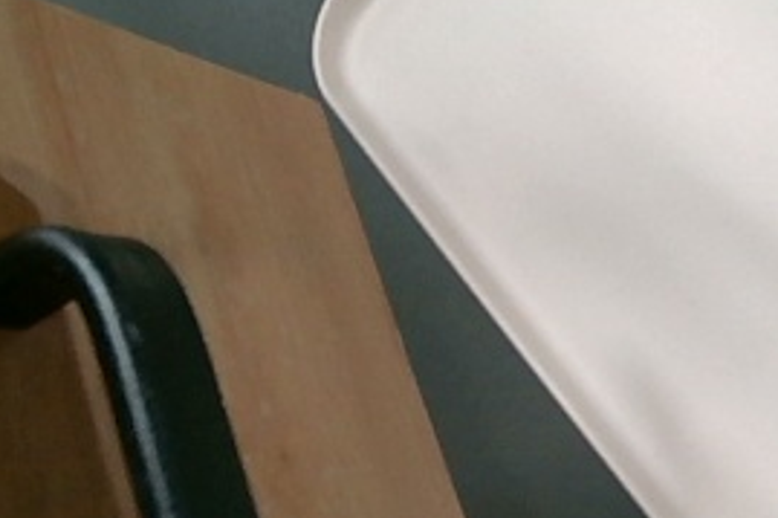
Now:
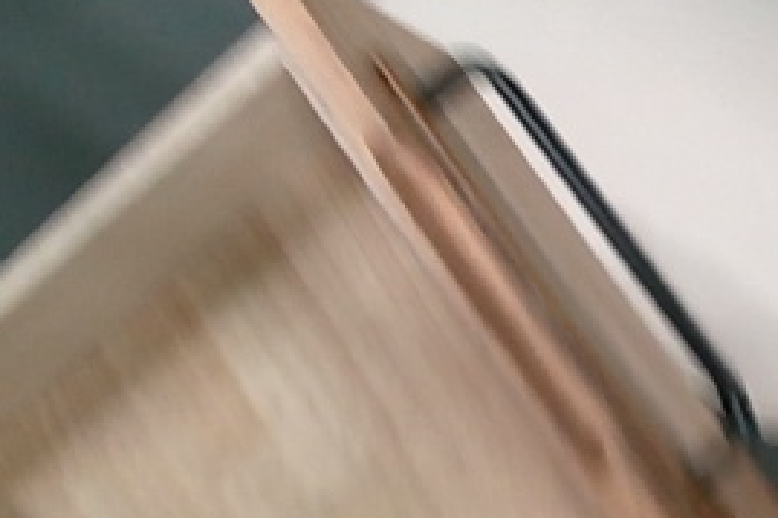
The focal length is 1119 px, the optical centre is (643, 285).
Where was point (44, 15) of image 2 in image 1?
out of view
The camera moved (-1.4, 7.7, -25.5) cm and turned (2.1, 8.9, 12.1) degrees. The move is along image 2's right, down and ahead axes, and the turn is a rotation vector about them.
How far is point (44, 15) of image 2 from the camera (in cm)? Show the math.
In image 1: out of view, so can't triangulate
Depth ≈ 75.4 cm
